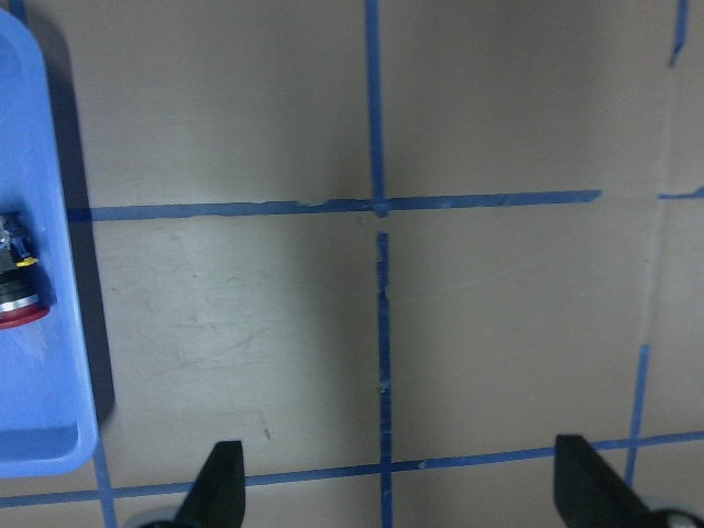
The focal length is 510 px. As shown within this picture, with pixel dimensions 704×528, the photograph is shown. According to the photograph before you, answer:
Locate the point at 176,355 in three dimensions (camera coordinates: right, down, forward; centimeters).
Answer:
(-13.4, 6.9, 37.7)

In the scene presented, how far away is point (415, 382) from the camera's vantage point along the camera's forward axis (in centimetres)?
41.3

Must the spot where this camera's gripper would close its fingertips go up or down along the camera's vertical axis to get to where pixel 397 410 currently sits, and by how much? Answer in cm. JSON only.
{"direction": "down", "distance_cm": 6.3}

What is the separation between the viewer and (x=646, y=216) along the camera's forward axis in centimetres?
40.3

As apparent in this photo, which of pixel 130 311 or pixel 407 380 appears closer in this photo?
pixel 130 311

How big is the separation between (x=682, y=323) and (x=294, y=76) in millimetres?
379

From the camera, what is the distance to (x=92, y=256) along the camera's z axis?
13.82 inches

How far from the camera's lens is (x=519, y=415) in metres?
0.436

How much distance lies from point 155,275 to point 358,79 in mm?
196

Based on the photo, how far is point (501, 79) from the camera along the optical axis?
14.16 inches

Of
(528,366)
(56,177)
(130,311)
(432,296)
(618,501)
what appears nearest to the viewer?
(618,501)

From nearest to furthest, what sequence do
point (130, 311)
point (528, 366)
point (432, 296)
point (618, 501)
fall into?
point (618, 501) < point (130, 311) < point (432, 296) < point (528, 366)

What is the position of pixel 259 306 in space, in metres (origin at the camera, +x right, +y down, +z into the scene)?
(-0.073, 0.032, 0.377)

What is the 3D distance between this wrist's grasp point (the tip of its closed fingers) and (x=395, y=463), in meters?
0.294

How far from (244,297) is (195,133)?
0.120 meters

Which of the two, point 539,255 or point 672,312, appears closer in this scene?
point 539,255

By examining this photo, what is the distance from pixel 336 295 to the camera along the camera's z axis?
384 mm

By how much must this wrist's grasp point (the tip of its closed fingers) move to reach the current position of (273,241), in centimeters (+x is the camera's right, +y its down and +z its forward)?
(-7.2, -7.4, 20.6)

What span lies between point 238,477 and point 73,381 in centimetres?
28.2

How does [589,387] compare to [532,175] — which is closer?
[532,175]

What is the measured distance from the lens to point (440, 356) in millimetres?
410

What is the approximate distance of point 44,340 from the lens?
35.7 centimetres

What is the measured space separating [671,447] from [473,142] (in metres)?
0.346

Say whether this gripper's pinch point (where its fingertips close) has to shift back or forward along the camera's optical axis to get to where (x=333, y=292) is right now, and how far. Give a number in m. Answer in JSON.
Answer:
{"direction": "forward", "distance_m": 0.222}

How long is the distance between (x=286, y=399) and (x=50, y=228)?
20.8cm

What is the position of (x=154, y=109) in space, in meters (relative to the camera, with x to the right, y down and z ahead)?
(-0.132, -0.101, 0.332)

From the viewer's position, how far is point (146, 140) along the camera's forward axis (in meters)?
0.337
